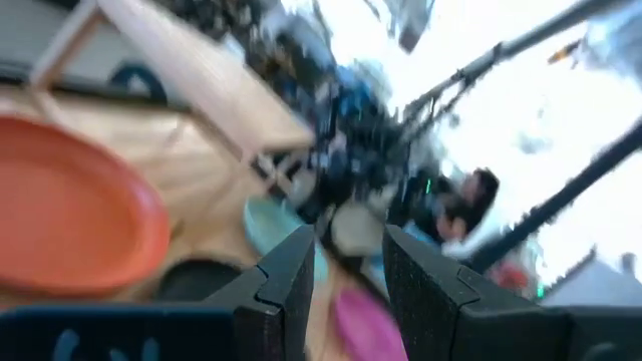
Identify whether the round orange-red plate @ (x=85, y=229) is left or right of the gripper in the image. Easy: left.
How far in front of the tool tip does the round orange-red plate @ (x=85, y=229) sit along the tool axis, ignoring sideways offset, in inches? The round orange-red plate @ (x=85, y=229): 6.7 in.
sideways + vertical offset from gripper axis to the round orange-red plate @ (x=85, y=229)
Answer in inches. You'd move 9.1 in left and 3.4 in down.
